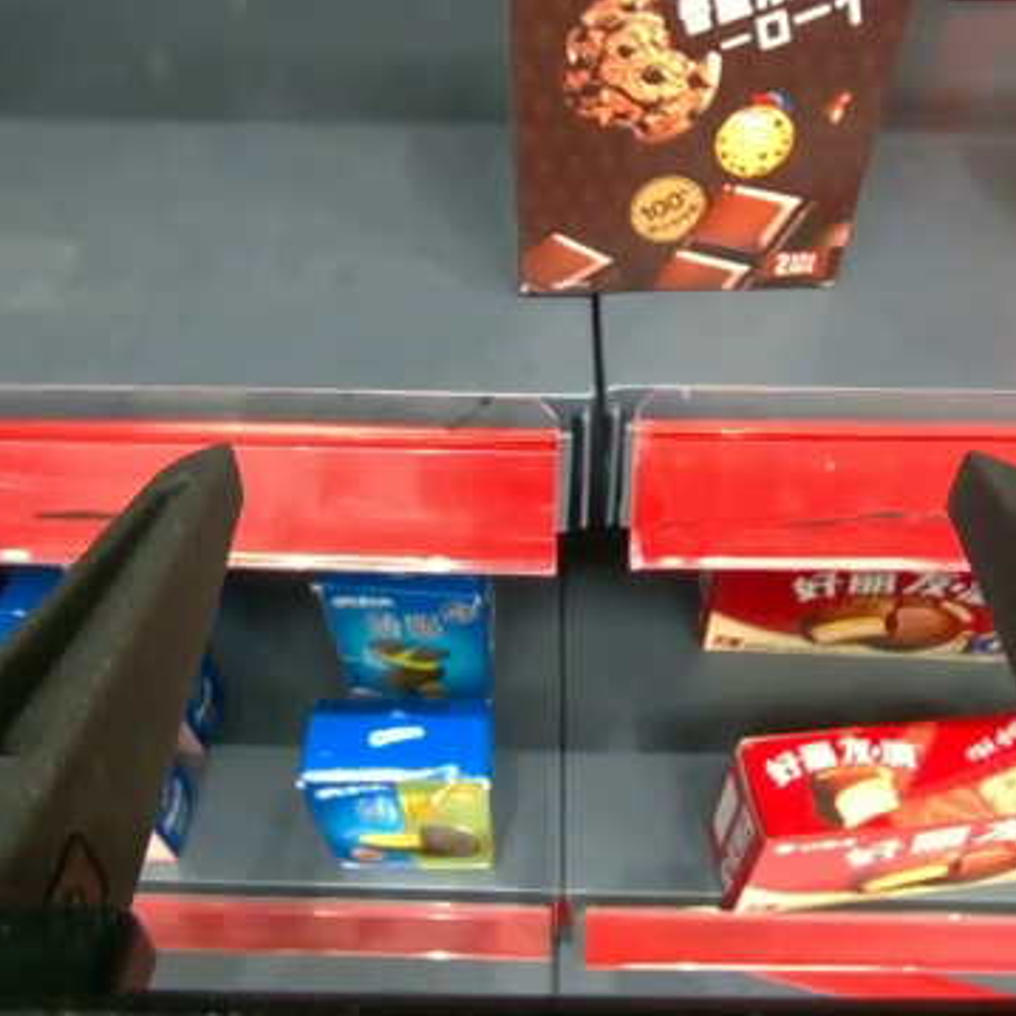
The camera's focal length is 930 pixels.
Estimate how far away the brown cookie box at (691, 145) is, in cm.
22.9
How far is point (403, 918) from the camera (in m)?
0.56
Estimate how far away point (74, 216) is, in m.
0.30
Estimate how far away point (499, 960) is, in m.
0.57
